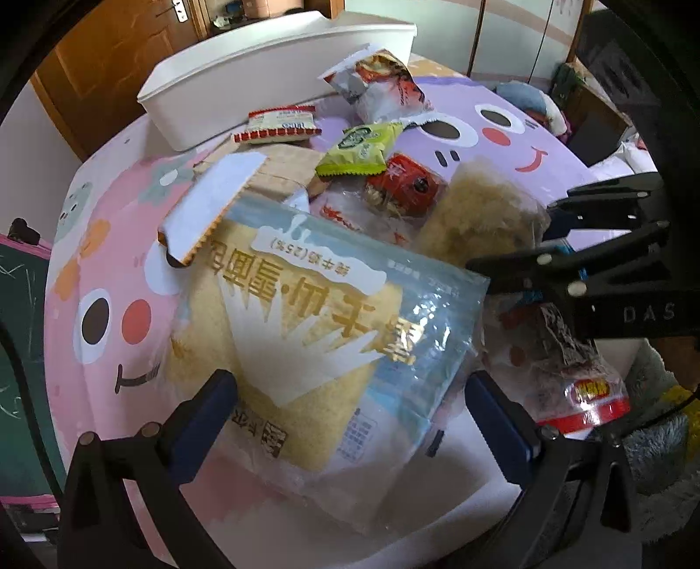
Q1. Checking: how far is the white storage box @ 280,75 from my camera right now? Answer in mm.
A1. It's roughly 192 mm from the lens.

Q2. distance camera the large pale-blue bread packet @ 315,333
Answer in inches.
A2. Looks like 4.0 in.

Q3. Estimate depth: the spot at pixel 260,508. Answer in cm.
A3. I'd say 10.4 cm.

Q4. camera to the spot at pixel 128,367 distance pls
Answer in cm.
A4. Roughly 13.5 cm.

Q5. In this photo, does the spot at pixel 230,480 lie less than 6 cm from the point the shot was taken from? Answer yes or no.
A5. no

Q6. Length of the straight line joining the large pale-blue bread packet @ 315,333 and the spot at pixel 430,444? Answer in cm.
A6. Straight line: 8.3 cm.

